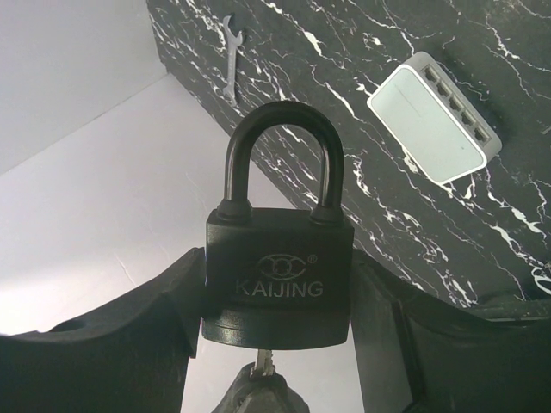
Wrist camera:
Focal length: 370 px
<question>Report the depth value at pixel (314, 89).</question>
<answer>~435 mm</answer>
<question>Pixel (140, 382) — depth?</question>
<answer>~74 mm</answer>
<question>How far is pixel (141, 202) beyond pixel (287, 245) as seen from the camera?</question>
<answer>~632 mm</answer>
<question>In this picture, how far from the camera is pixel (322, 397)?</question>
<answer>~686 mm</answer>
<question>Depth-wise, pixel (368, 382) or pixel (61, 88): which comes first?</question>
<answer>pixel (368, 382)</answer>
